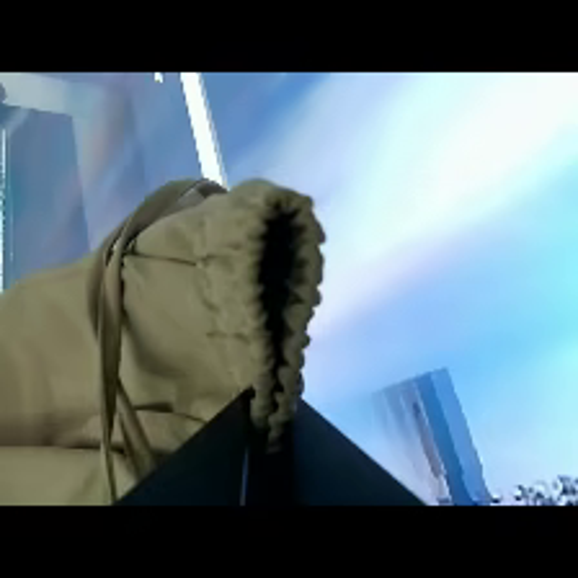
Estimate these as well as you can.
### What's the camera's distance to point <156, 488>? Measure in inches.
4.2 inches

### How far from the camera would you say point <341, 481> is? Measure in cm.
11.1 centimetres

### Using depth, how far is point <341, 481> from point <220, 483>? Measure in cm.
2.3 centimetres

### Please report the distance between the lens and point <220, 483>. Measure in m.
0.110 metres

